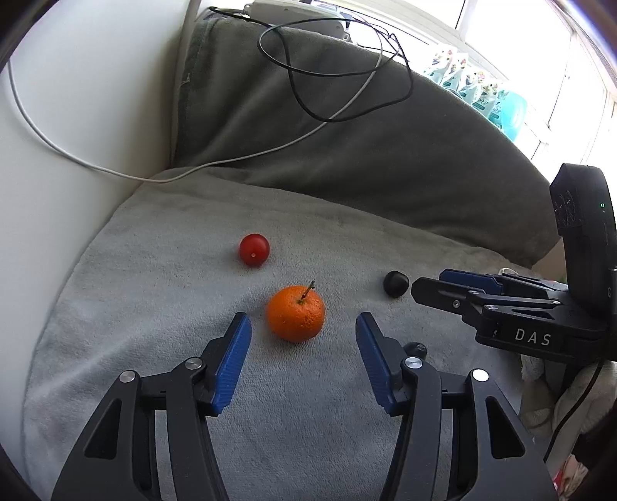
Input: need width of the mandarin
(in centimeters)
Output: 3.8 cm
